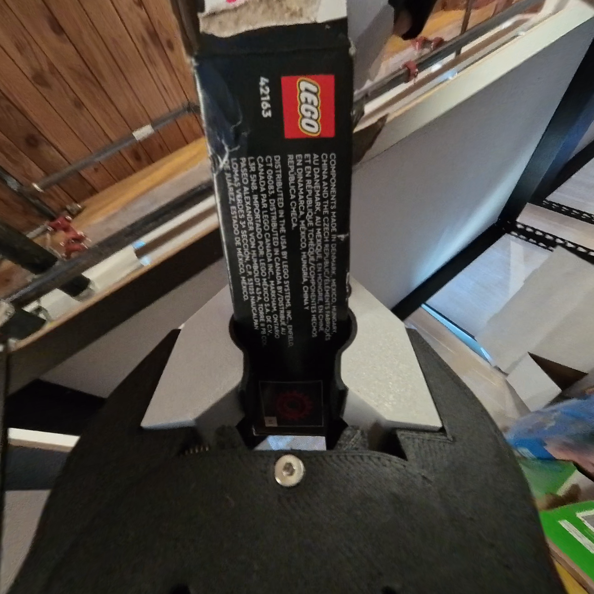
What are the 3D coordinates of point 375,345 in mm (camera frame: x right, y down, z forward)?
(27, 16, 85)

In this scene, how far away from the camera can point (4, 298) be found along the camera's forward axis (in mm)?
1020

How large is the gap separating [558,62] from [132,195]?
1.756 metres

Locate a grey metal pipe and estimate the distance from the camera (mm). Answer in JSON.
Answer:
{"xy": [135, 135], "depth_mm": 1144}

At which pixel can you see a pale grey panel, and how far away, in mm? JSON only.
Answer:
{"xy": [450, 180], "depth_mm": 550}

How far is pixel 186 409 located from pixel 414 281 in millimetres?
855

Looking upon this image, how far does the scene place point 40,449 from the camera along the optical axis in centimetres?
32.7

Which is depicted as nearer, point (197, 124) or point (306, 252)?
point (306, 252)

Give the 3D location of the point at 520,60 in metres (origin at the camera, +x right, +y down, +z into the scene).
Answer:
(0.324, -0.343, 0.361)

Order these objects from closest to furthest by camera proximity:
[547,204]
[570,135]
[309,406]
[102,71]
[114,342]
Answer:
[309,406] → [114,342] → [570,135] → [547,204] → [102,71]

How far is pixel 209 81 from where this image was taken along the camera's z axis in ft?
0.210

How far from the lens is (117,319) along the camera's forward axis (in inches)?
9.53

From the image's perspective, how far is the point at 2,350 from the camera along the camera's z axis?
24.5cm

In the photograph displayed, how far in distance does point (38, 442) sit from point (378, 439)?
47.7cm

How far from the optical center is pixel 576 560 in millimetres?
266

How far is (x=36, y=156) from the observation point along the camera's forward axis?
4.283 ft

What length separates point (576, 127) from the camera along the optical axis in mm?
684

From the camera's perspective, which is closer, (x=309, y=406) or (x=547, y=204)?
(x=309, y=406)

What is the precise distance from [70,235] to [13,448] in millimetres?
1245
